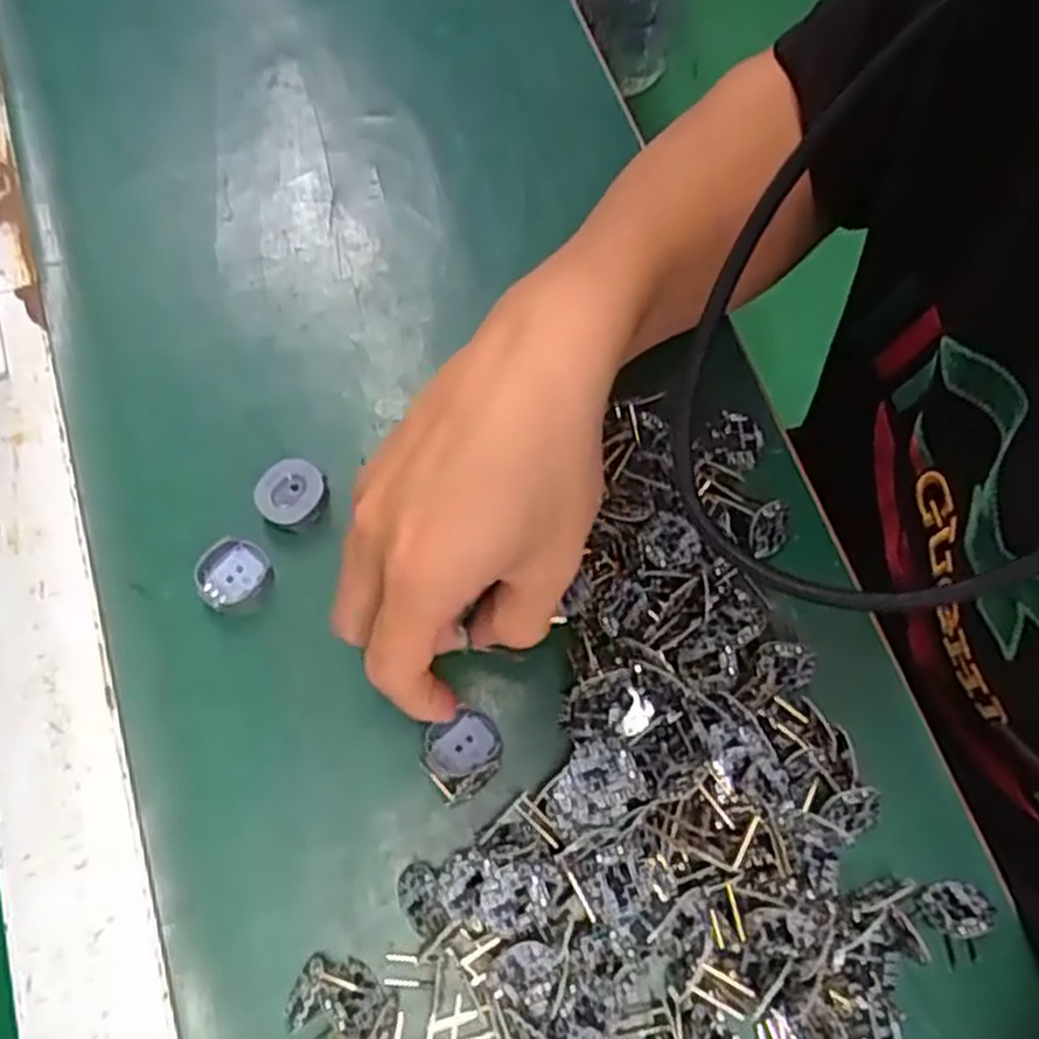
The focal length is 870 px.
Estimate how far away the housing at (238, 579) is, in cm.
34.6
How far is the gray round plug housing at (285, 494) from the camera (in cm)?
35.6
